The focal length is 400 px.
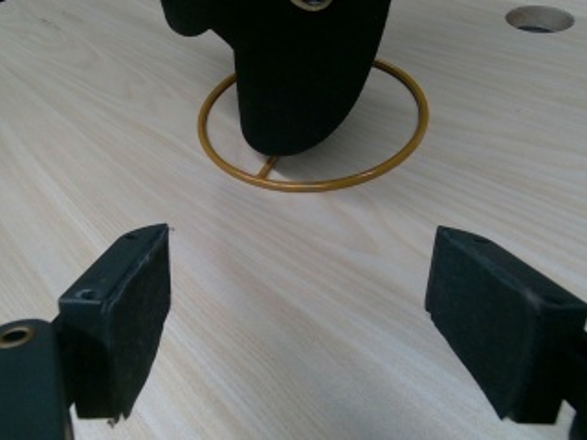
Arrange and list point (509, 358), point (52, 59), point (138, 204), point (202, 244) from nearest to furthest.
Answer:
point (509, 358), point (202, 244), point (138, 204), point (52, 59)

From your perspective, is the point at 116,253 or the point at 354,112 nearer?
the point at 116,253

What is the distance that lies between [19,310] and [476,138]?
0.280 meters

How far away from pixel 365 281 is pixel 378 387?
1.96 inches

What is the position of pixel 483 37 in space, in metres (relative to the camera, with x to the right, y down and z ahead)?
(0.150, -0.145, 0.329)

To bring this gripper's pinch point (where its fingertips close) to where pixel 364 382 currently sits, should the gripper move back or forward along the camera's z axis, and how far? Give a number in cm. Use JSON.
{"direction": "forward", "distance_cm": 5.4}

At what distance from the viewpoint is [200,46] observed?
1.184ft

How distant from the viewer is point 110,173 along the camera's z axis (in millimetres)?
260

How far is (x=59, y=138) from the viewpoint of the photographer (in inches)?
11.40

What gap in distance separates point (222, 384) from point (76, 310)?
0.399 ft

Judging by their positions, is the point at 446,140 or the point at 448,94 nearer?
the point at 446,140

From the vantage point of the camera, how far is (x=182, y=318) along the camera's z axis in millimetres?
190

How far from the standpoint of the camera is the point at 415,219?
219 millimetres

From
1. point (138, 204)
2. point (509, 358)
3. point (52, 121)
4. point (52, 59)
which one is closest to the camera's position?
point (509, 358)

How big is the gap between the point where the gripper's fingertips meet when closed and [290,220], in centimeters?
11.1

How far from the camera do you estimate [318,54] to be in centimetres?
17.0

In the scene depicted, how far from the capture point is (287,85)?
7.38 inches

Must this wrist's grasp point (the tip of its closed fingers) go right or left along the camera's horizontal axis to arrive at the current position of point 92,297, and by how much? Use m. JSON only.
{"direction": "left", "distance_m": 0.032}

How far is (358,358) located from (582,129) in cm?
20.2

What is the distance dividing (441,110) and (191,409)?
236mm

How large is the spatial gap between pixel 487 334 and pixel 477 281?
0.011 meters

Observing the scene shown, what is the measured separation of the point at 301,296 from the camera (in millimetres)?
194

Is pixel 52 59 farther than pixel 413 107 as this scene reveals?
Yes

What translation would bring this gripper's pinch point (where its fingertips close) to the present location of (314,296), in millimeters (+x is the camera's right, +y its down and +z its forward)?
(11, 30, 81)

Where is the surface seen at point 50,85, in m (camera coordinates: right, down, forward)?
(-0.219, -0.122, 0.340)

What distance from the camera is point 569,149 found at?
0.244m

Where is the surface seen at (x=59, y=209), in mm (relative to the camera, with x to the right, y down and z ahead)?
(-149, -6, 241)
